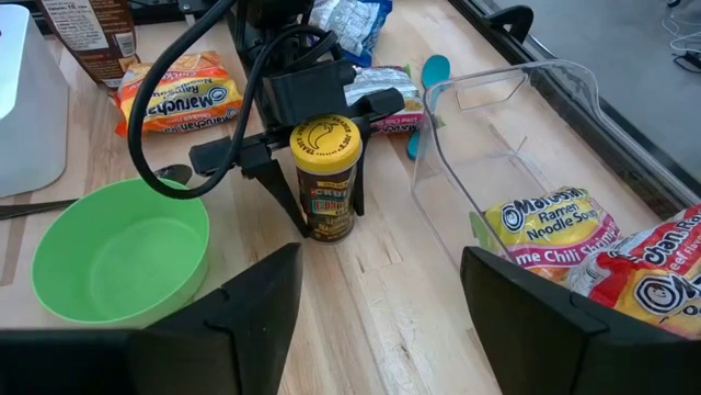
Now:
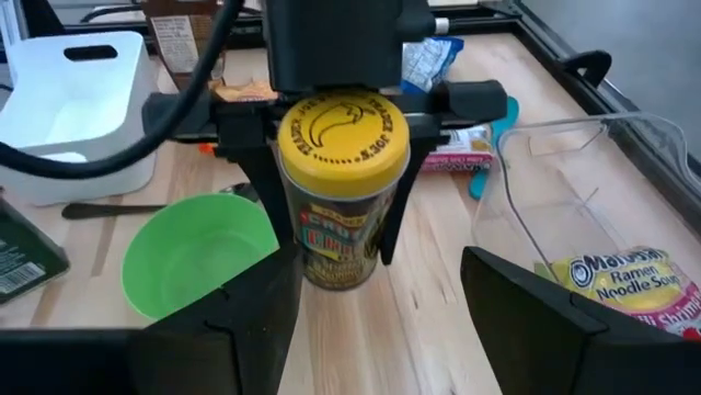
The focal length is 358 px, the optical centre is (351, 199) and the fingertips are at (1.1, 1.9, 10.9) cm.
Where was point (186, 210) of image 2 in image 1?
[103, 200]
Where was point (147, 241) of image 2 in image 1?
[60, 240]
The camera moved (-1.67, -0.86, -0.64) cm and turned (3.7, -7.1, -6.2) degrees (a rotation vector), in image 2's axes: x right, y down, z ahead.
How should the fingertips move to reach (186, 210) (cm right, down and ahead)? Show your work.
Match in image 1: (103, 200)
Lens distortion: small, but there's too little parallax to triangulate reliably
Depth by eye ≈ 31.6 cm
Right of the camera = (x − centre x) × depth ÷ focal length = (186 − 351) × 31.6 ÷ 358 = -14.6 cm
Down from the camera = (y − centre y) × depth ÷ focal length = (210 − 199) × 31.6 ÷ 358 = 1.0 cm
Offset = (right, down, depth) − fingertips = (-14.6, 1.0, 31.6) − (1.1, 1.9, 10.9) = (-15.7, -0.9, 20.7) cm
Between the fingers? no
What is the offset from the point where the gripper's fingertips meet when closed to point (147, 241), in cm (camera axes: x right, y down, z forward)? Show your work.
Match in image 1: (60, 240)
Lens distortion: small
Without the rotation = (60, 240) rotated by (-3.7, 7.1, 6.2) degrees = (122, 232)
Shift in x = 122 − 147 = -25 px
Pixels from centre = 122 − 351 = -229 px
Depth = (focal length × move right − pixels from centre × move ahead) ÷ shift = (358 × (-1.67) − (-229) × (-0.64)) ÷ (-25) = (-597.86 − 146.56) ÷ (-25) = -744.42 ÷ (-25) = 29.8 cm
Right of the camera ≈ -17.2 cm
Down from the camera ≈ 3.6 cm
Offset = (right, down, depth) − fingertips = (-17.2, 3.6, 29.8) − (1.1, 1.9, 10.9) = (-18.3, 1.7, 18.9) cm
Between the fingers? no
